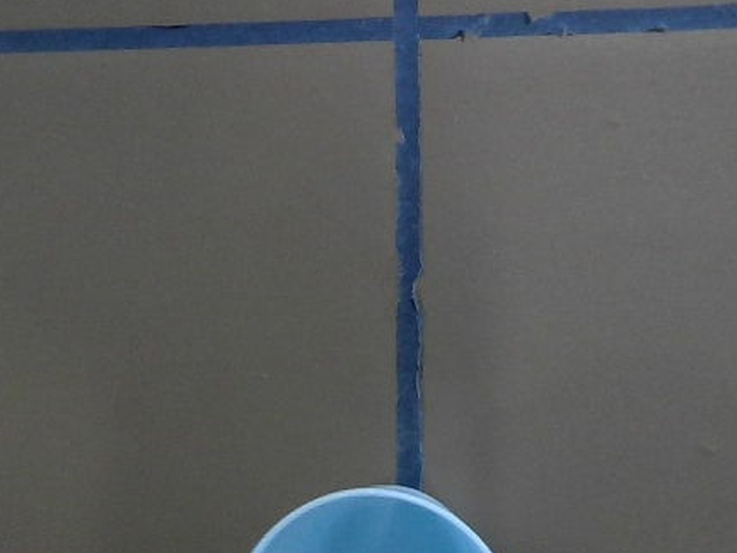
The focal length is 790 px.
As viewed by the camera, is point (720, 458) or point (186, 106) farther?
point (186, 106)

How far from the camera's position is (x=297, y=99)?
31.3cm

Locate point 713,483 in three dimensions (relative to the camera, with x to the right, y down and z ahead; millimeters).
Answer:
(124, 74, 282)

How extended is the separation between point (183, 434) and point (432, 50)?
17.7 centimetres

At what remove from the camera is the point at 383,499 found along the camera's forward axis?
21.7 cm

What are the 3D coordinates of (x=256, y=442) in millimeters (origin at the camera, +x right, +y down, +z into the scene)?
(-42, 62, 298)

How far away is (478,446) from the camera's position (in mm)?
291

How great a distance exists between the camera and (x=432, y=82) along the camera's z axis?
0.309 meters

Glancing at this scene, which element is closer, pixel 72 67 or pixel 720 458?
pixel 720 458

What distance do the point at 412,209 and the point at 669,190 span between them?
3.85 inches

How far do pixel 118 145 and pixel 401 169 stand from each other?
4.48 inches

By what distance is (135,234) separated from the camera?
312mm

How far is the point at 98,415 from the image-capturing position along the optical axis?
0.998ft

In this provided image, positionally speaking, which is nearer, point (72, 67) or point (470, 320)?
point (470, 320)

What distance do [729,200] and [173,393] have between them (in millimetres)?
223

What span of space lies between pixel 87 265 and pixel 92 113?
62mm

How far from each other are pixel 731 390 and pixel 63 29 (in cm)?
29.7

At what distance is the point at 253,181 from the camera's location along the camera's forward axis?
0.310 metres

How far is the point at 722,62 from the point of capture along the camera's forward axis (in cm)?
30.0

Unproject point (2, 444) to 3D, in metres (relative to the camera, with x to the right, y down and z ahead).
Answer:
(-0.140, 0.064, 0.306)

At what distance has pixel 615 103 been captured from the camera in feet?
0.991
